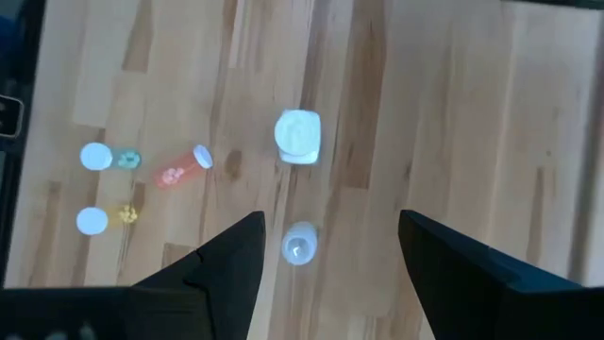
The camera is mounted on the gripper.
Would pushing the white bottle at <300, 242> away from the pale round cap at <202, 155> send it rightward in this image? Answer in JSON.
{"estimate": "yes"}
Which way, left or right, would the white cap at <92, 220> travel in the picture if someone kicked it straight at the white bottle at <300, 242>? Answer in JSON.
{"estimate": "right"}
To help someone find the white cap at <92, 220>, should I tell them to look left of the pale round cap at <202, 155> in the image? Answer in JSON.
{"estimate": "yes"}
